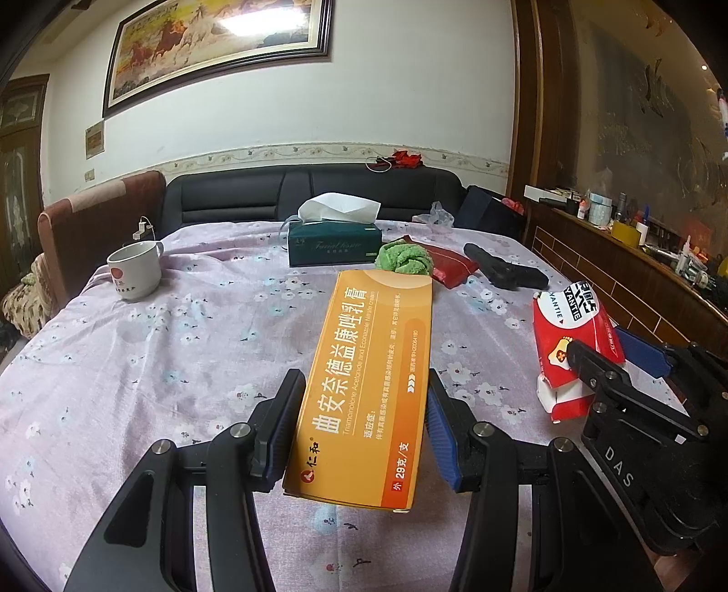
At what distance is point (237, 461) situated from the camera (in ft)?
0.197

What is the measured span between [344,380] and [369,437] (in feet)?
0.079

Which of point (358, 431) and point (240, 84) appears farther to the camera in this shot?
point (240, 84)

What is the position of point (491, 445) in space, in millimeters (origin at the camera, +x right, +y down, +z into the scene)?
(37, 40, 66)

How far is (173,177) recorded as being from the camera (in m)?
1.460

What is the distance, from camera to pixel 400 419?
3.69 inches

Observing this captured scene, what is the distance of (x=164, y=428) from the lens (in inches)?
6.06

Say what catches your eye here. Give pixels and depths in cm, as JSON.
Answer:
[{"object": "orange ointment box", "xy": [364, 387], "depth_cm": 10.1}, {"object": "white mug", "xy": [135, 269], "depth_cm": 28.4}, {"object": "table", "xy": [137, 364], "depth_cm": 20.2}]

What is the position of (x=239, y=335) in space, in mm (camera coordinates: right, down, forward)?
(-125, 32, 262)

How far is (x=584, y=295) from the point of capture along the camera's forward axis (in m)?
0.142

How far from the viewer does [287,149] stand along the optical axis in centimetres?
144.9

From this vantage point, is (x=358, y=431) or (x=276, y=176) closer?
(x=358, y=431)

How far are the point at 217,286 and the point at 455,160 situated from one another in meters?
1.601

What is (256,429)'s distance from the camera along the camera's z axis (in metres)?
0.075

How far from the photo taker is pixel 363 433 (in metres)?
0.090

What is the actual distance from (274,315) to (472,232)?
0.518 metres

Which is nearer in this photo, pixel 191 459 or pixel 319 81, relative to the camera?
pixel 191 459

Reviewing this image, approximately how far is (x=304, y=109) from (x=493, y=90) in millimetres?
1180
